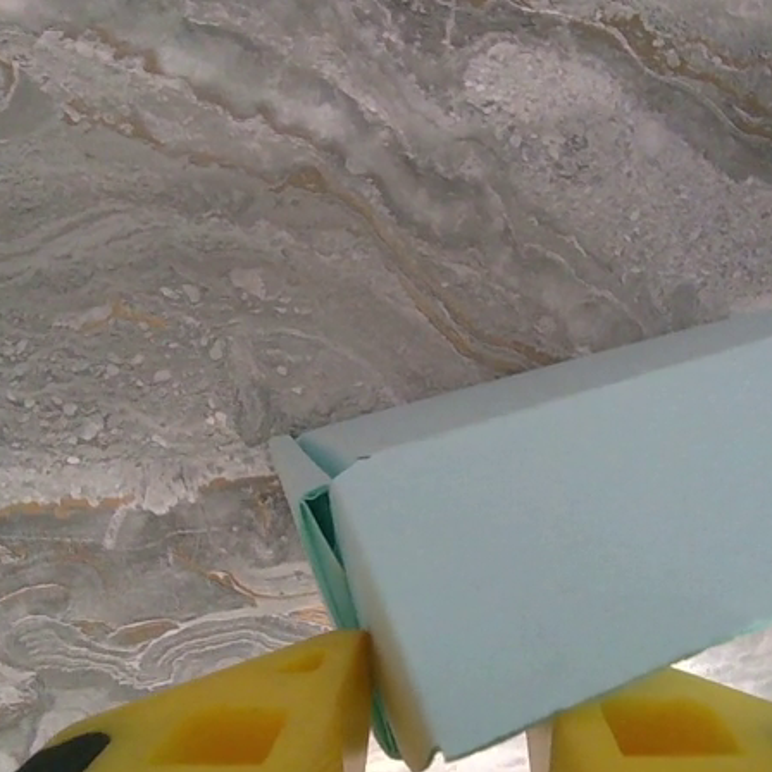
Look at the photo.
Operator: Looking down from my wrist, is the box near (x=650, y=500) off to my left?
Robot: no
